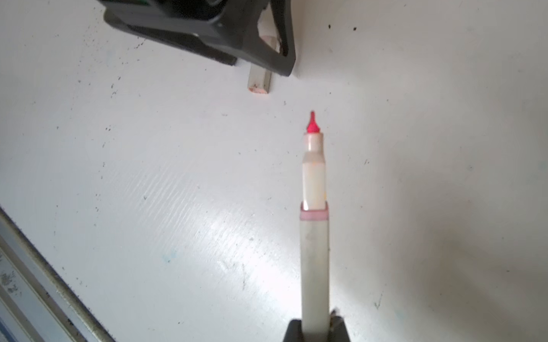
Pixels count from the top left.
The range from the camera to the surface at column 108, row 235 is 23.8 cm.
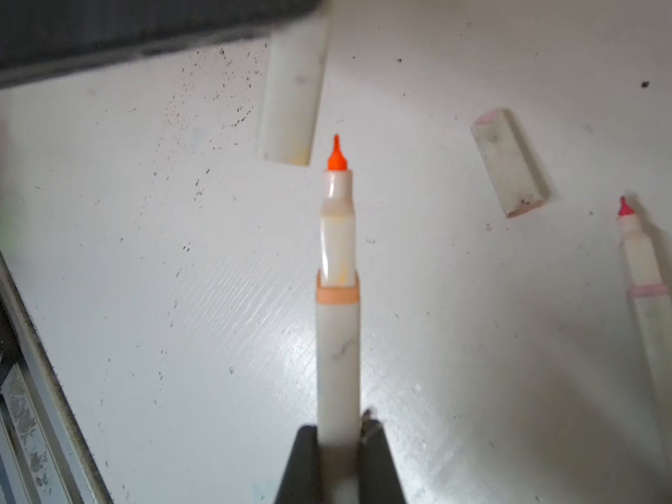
The range from the camera to the surface at column 209, row 420 is 20.4 cm.
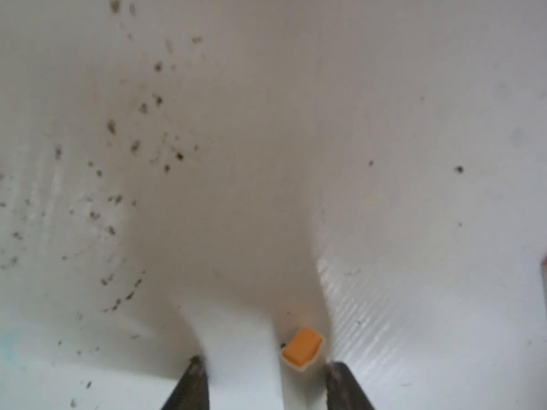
The range from the camera to the surface at column 209, row 75 is 6.2 cm.
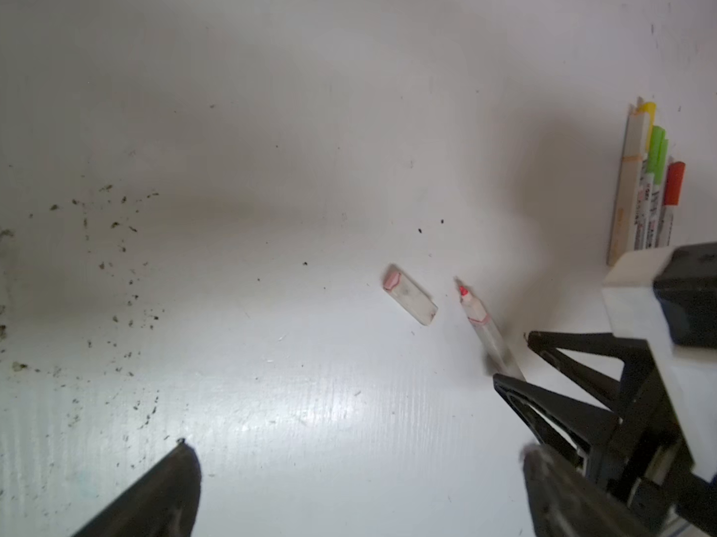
The range from the camera to the surface at column 141, row 195 is 13.9 cm.
